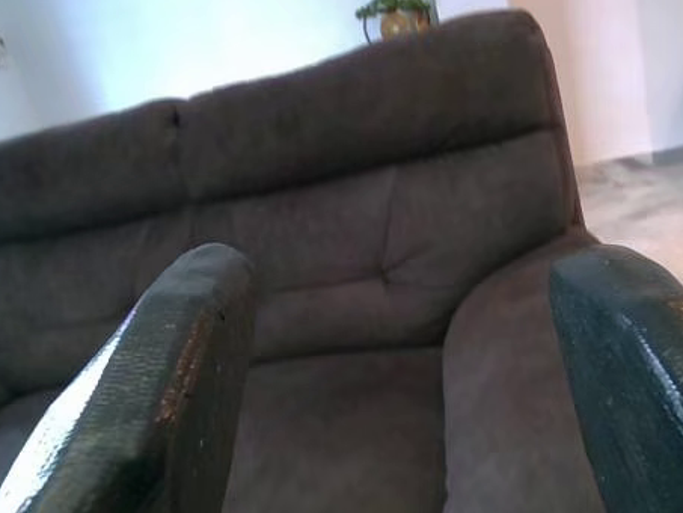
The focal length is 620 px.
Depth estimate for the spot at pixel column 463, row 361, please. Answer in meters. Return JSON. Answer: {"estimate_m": 0.807}
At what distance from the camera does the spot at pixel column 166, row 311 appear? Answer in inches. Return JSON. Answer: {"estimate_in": 2.9}
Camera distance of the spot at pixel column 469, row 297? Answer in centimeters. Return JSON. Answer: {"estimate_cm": 94.2}
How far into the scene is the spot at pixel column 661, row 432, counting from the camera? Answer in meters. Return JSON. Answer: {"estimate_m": 0.066}
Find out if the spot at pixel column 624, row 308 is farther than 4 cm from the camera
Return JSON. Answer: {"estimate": true}
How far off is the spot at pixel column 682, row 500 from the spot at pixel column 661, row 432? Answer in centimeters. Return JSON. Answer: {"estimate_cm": 0.7}
